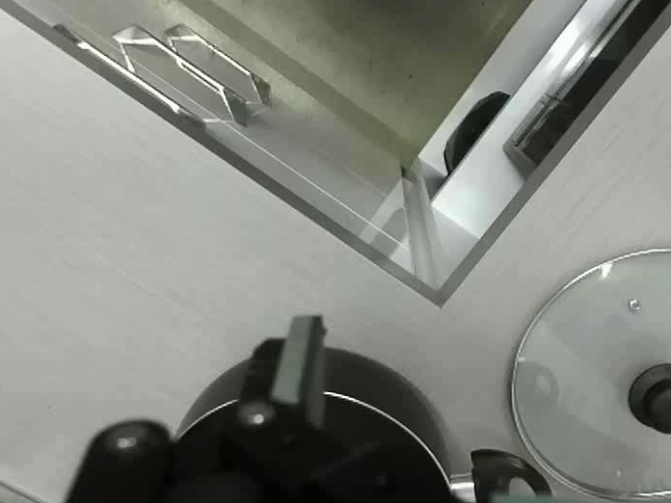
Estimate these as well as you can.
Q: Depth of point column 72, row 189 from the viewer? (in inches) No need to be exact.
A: 23 inches
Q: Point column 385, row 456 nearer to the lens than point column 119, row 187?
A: yes
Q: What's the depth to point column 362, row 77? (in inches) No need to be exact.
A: 60 inches
